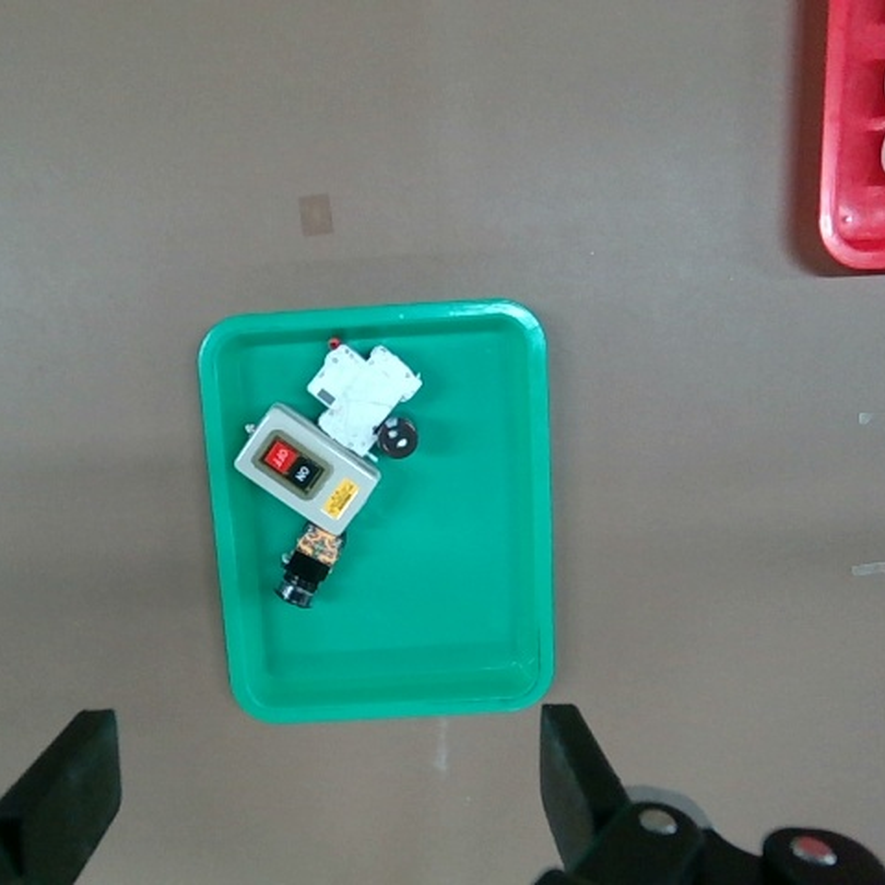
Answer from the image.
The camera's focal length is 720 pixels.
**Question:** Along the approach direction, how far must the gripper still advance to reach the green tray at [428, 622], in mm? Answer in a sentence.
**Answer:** Along the gripper's pointing direction, the green tray at [428, 622] lies ahead of the fingertips by 427 mm.

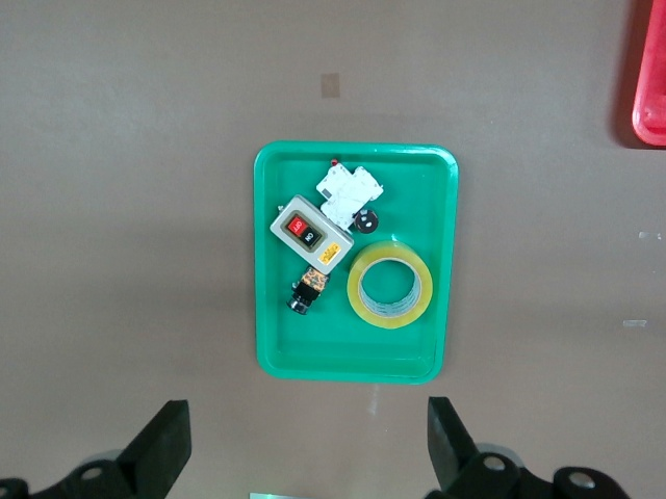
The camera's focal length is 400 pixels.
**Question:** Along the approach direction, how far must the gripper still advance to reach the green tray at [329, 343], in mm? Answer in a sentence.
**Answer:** Along the gripper's pointing direction, the green tray at [329, 343] lies ahead of the fingertips by 424 mm.

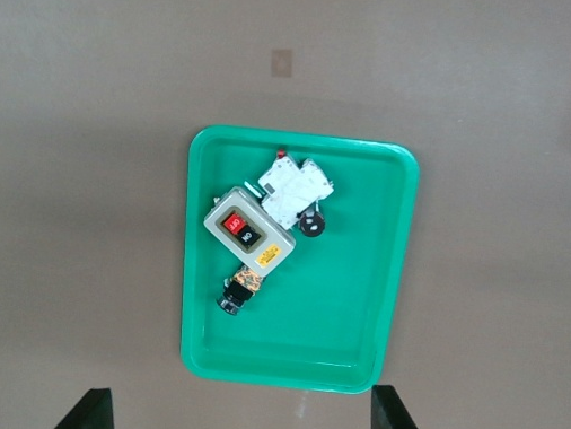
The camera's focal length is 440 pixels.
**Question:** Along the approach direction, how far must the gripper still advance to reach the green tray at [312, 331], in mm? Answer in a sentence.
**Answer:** Along the gripper's pointing direction, the green tray at [312, 331] lies ahead of the fingertips by 415 mm.

